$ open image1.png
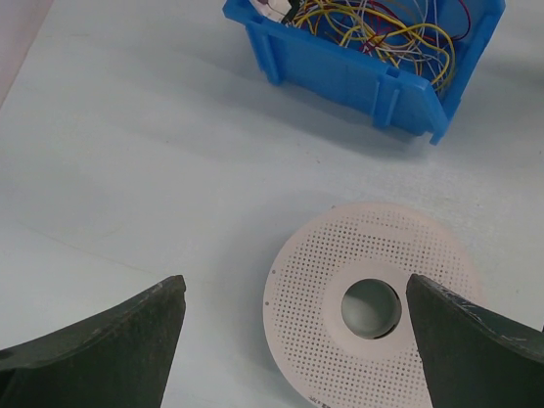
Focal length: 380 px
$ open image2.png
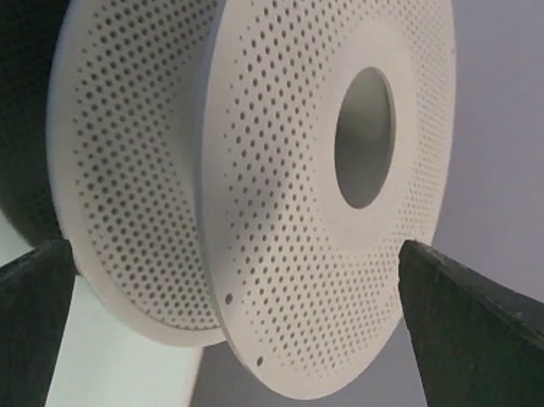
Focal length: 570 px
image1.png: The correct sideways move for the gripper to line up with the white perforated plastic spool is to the right.
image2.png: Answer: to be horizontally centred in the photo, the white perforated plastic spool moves right.
